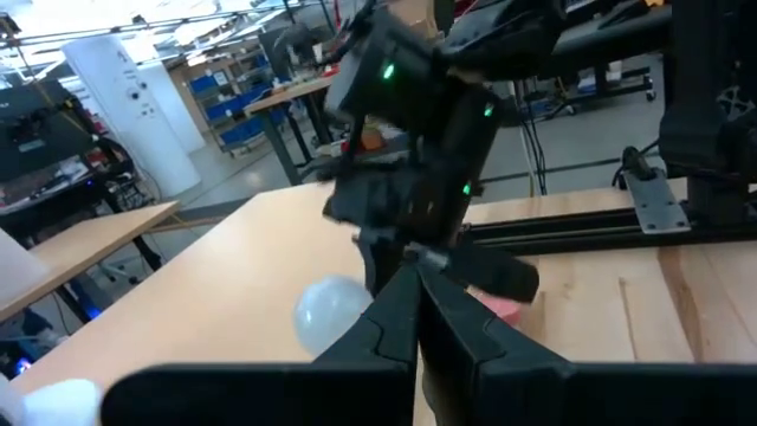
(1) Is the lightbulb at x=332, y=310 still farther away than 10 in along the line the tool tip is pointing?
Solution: no
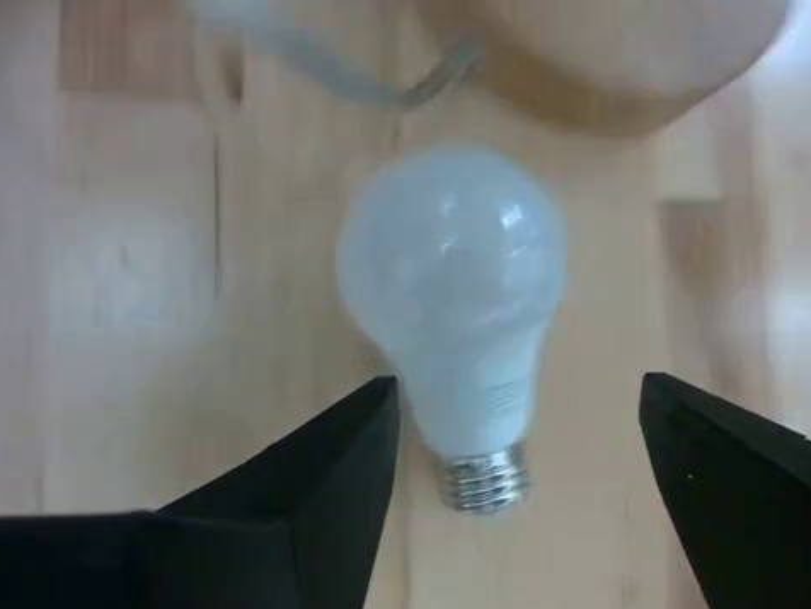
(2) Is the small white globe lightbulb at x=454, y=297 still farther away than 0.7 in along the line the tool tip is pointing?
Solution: yes
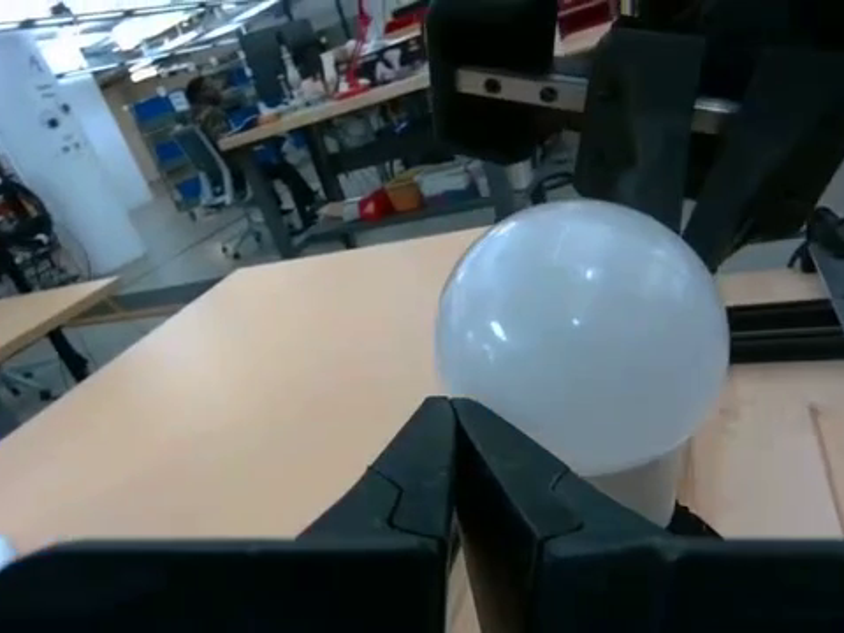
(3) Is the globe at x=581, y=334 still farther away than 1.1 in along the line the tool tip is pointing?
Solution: no
